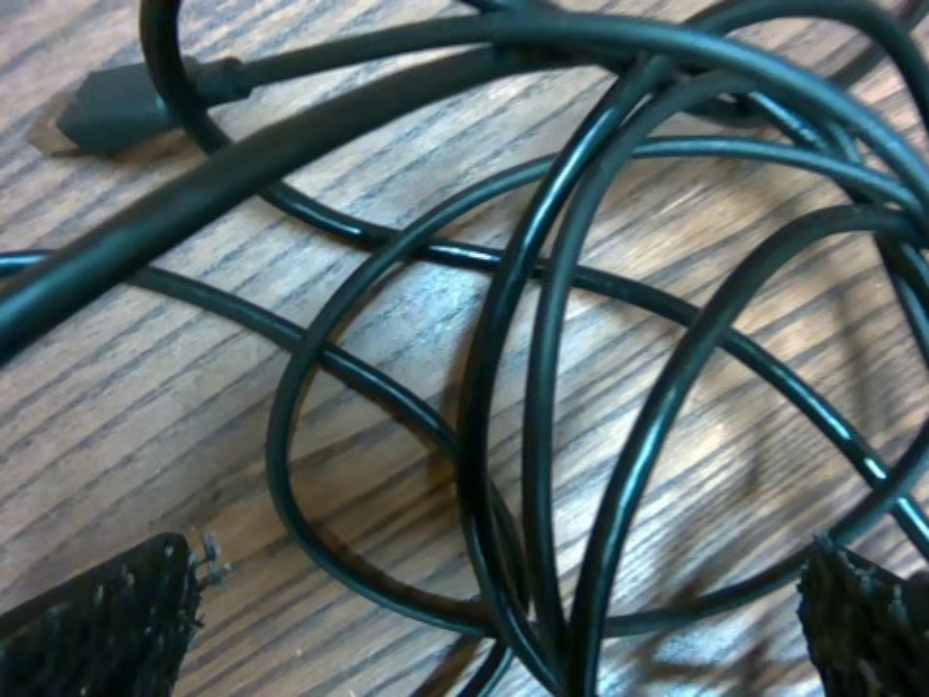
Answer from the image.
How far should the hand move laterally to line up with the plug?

0.069 metres left

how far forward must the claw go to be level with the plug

0.043 metres

